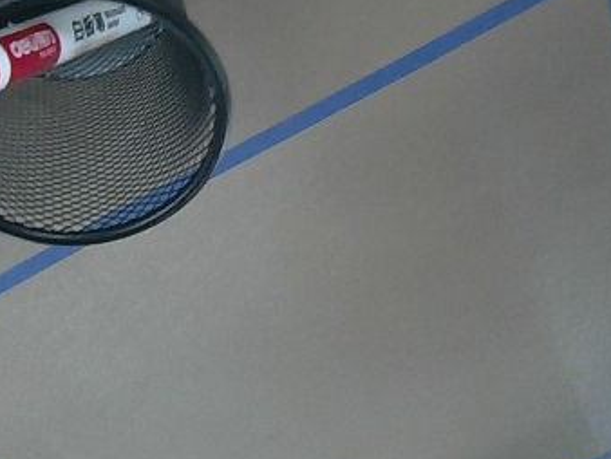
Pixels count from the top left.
**closest to cam between the spot at pixel (96, 125) and the spot at pixel (539, 196)?**
spot at pixel (96, 125)

**The spot at pixel (376, 342) — depth (centimetres)? Roughly is fine. Digits only.**
51

**I need to know which is nearer the camera, the spot at pixel (253, 65) or the spot at pixel (187, 441).**
spot at pixel (253, 65)

**Kindly provide the distance between the spot at pixel (187, 441) and the spot at pixel (253, 65). Use centimetres. Roughly is fine. Digits only.**
27

**How distant is the spot at pixel (376, 342) from the spot at pixel (554, 163) (centimetres)? Roughly is fine. Digits only.**
15

**The spot at pixel (179, 306): more than 30cm from the lens or not?**
Yes

**How far is the spot at pixel (554, 163) from where the picture was taken (centimetres)? Roughly is fine. Digits only.**
45

